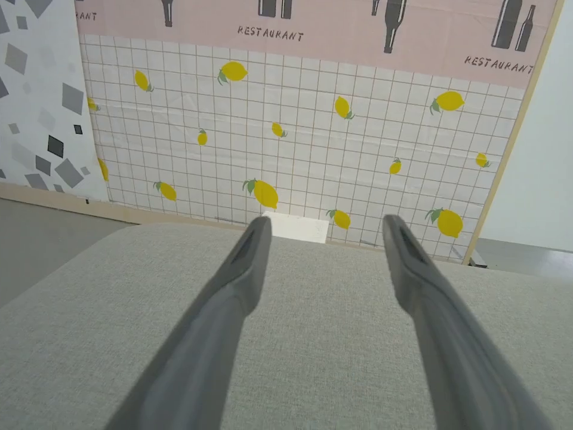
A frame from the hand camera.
From where the picture was taken, the spot at pixel (219, 356) is about 0.070 meters away.
From where the picture was taken, the spot at pixel (95, 44) is about 0.858 meters away.
From where the picture was taken, the spot at pixel (495, 392) is about 0.050 meters away.
From where the picture was taken, the spot at pixel (38, 274) is about 0.888 meters away.
From where the picture was taken, the spot at pixel (261, 315) is about 0.299 meters away.
From where the picture was taken, the spot at pixel (225, 183) is about 0.980 meters away.
